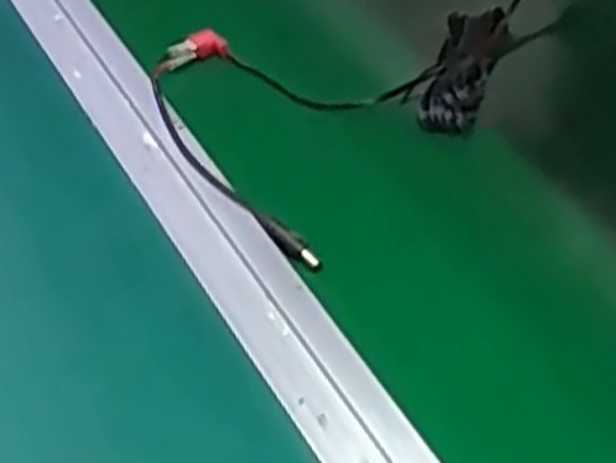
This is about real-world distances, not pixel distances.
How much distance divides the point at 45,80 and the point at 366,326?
69.4 cm

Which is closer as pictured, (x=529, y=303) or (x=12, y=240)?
(x=12, y=240)

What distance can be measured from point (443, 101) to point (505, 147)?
2.341 feet

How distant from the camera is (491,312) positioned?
1168 mm

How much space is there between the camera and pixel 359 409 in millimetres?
425

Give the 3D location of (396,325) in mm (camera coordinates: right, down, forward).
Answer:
(95, 101, 1141)

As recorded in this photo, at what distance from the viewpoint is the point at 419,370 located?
1.16 metres

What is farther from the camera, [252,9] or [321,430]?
[252,9]

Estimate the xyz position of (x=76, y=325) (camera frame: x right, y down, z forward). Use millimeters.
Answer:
(-97, 39, 431)

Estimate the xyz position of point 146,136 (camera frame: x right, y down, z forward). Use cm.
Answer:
(-8.2, -4.8, 52.4)

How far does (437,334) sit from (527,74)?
1.048 ft

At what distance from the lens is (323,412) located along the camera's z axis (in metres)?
0.41

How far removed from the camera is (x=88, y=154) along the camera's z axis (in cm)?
47.9

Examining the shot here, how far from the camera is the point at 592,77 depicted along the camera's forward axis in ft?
4.02

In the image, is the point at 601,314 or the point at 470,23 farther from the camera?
the point at 601,314

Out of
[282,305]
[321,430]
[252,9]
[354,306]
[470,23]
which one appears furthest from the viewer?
[252,9]

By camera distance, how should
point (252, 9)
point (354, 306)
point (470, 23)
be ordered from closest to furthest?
point (470, 23) < point (354, 306) < point (252, 9)

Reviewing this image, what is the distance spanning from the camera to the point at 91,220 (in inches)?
18.03

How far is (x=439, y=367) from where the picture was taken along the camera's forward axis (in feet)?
3.83

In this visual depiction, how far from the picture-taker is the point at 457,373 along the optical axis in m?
1.17

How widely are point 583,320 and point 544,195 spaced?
151 millimetres

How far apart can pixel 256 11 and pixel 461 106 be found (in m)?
0.92

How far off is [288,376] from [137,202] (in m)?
0.10
